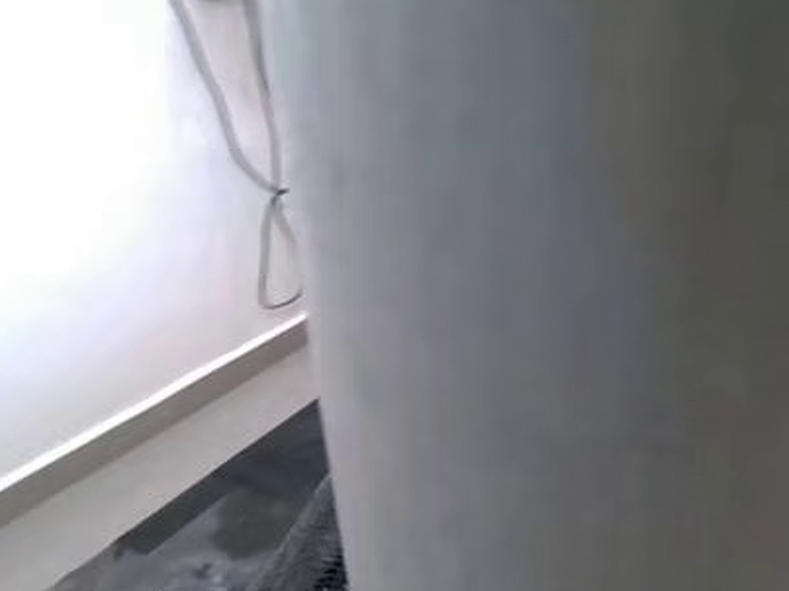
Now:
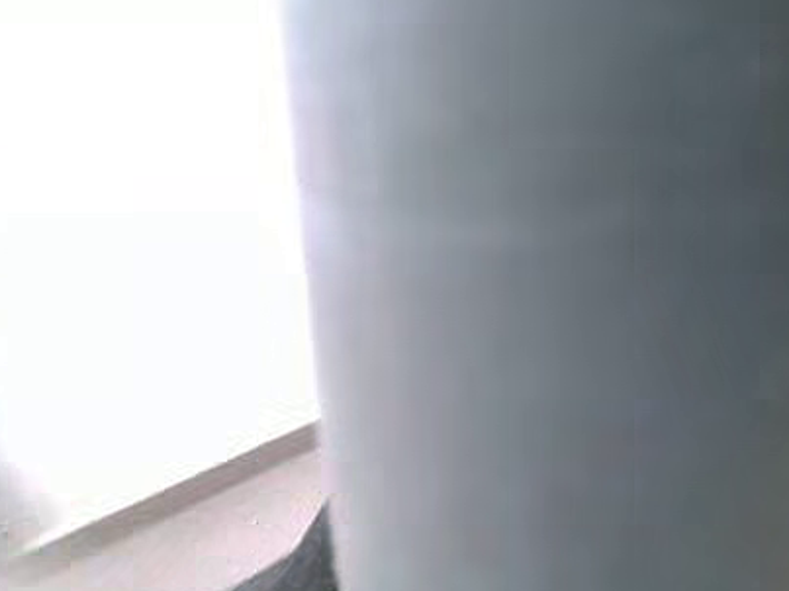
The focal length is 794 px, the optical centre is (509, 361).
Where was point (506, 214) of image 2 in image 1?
out of view
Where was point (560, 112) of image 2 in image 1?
out of view
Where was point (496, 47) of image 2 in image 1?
out of view
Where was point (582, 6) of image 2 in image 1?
out of view
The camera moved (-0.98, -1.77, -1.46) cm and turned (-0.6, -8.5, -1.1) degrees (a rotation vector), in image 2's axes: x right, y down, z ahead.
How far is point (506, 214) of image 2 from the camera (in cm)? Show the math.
Same point in image 1: out of view, so can't triangulate
Estimated depth ~ 4.4 cm
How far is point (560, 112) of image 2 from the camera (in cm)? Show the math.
Same point in image 1: out of view, so can't triangulate
Estimated depth ~ 4.1 cm
